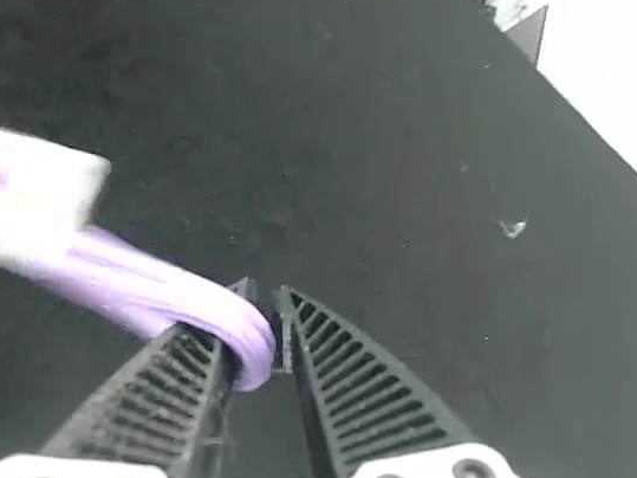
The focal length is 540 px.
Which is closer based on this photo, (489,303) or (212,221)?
(212,221)

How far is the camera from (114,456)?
83 millimetres

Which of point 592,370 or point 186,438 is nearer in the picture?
point 186,438

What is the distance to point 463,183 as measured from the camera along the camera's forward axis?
0.361 metres

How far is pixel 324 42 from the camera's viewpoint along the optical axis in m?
0.337

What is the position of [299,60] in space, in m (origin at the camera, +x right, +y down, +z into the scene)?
(-0.011, -0.108, 0.321)

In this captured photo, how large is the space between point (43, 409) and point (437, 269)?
219 millimetres

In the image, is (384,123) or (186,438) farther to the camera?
(384,123)

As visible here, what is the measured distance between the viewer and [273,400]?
0.244 metres

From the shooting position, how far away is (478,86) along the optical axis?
404 mm

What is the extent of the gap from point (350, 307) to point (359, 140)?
106 millimetres

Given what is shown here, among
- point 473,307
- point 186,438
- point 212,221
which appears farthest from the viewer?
point 473,307

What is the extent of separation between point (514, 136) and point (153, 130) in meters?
0.275

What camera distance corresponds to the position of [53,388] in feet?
0.668

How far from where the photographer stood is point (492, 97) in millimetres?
409

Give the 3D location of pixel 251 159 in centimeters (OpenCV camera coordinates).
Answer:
(-3.6, -4.2, 28.1)

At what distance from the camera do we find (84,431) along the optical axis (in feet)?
0.280

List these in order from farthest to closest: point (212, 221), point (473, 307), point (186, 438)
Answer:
point (473, 307), point (212, 221), point (186, 438)

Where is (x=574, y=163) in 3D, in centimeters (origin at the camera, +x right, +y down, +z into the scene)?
(20.8, -6.1, 43.6)

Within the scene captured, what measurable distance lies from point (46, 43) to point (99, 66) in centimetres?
2.4

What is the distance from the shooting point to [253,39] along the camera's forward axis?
0.308 metres

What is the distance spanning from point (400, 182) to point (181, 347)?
0.243 meters

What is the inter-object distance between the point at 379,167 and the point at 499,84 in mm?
159
